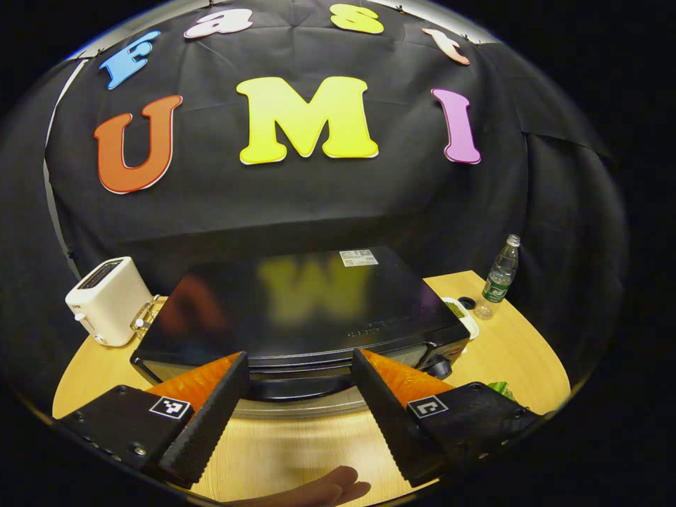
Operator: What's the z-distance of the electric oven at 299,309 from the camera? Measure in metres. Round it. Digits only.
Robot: 0.20
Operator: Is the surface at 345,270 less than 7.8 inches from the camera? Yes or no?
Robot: No.
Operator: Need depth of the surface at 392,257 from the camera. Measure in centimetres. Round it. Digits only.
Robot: 32
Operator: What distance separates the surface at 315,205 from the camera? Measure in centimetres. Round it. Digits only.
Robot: 54
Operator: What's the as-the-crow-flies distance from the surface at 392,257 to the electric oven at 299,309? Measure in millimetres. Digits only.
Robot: 171
